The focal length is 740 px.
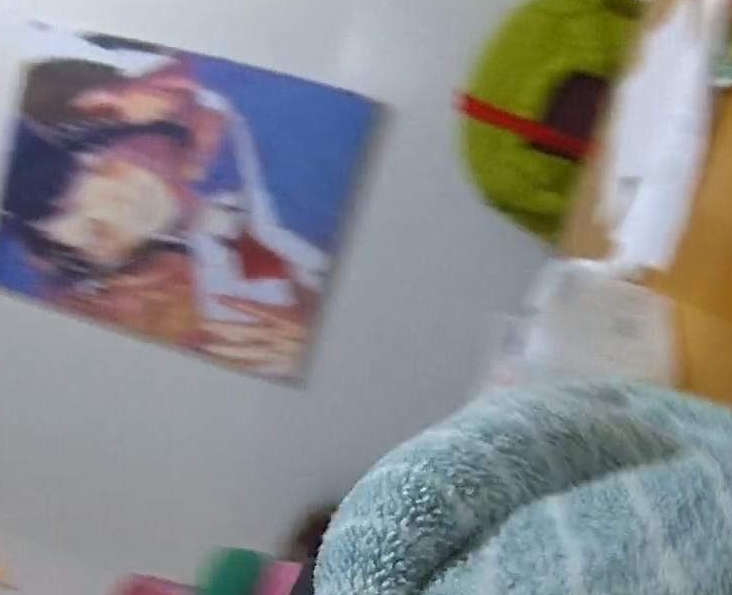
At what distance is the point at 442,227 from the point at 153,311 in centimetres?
73.7

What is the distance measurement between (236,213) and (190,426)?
58.5 cm

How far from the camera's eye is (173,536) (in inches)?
79.12

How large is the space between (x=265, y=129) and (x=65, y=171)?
1.616 ft

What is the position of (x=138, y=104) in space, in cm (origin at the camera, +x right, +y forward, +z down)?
(-53.5, 168.6, -47.1)

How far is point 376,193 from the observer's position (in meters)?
1.74

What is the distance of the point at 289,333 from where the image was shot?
6.229ft

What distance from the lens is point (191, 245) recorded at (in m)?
1.80

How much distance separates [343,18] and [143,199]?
0.64 m

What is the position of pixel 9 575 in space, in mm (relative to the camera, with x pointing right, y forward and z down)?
(-1066, 1915, 780)

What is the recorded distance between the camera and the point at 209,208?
1.78m

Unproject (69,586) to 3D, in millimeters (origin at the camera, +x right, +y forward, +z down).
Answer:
(-887, 1962, 822)

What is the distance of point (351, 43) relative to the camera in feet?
5.50

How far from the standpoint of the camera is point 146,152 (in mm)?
1720

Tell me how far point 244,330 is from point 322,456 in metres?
0.39

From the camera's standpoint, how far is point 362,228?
1.75m

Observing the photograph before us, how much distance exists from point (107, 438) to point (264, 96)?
977 millimetres

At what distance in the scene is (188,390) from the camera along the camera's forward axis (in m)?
1.91
